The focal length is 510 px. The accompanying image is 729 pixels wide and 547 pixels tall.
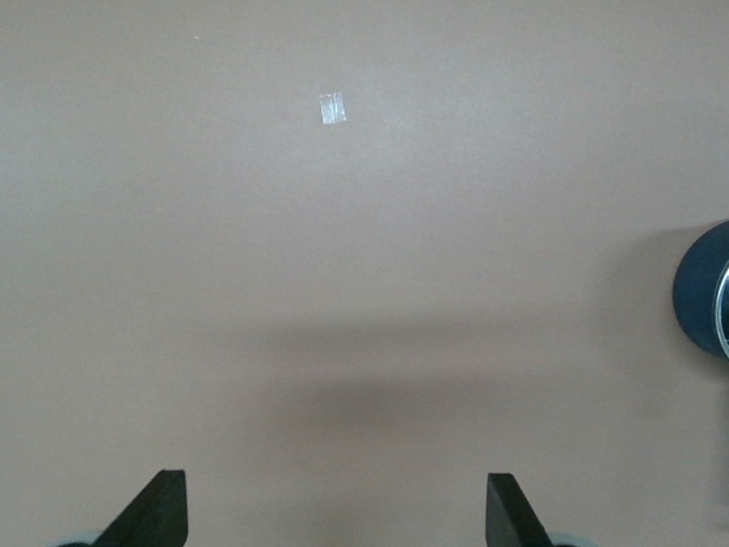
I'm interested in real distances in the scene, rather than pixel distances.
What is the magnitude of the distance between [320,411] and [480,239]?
0.272 metres

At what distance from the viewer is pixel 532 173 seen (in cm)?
54.7

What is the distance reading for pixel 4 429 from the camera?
0.620 meters

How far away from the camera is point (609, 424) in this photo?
58.3 centimetres

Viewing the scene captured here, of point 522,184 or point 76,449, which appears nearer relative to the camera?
point 522,184

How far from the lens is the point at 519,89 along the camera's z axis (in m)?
0.534

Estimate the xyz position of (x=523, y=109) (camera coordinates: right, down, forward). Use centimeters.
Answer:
(16.8, -17.2, 53.7)

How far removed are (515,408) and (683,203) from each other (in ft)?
0.955

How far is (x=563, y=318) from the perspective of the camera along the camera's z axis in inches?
22.39

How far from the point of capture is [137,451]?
2.010 ft

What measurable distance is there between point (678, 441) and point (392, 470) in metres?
0.339

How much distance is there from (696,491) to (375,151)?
55.1 cm

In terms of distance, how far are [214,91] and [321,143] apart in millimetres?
127

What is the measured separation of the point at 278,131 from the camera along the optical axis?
1.817 ft

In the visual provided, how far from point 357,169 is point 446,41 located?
160 mm

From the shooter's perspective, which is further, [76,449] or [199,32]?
[76,449]

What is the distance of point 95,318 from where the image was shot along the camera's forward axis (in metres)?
0.595

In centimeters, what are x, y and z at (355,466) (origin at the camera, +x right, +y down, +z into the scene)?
(-1.0, 23.2, 60.3)

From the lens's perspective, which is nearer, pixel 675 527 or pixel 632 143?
pixel 632 143

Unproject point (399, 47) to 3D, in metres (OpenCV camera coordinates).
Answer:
(0.036, -0.234, 0.534)

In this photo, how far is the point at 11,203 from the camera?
1.893 feet
